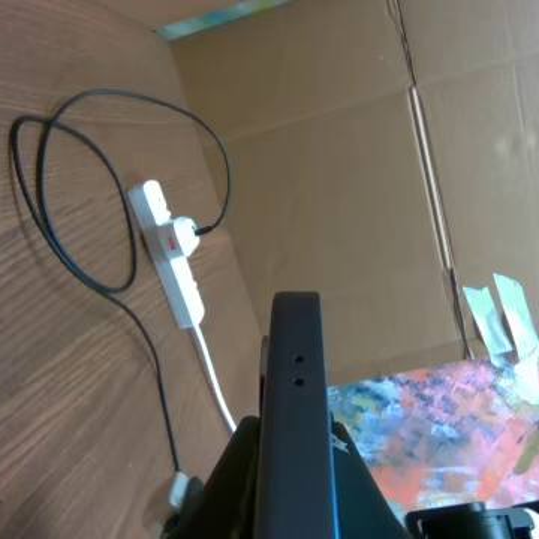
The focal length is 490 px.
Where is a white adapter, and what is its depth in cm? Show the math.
Location: (171, 237)
Edge pixels: (150, 180), (201, 317)
Size in pixels = √((201 − 150)² + (317 − 180)²) = 146 px
Real size ≈ 20.3 cm
Depth = focal length × real size / size in pixels = 490 × 20.3 / 146 = 68.1 cm
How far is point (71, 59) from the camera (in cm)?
56.3
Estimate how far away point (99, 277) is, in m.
0.513
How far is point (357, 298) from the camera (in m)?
1.055
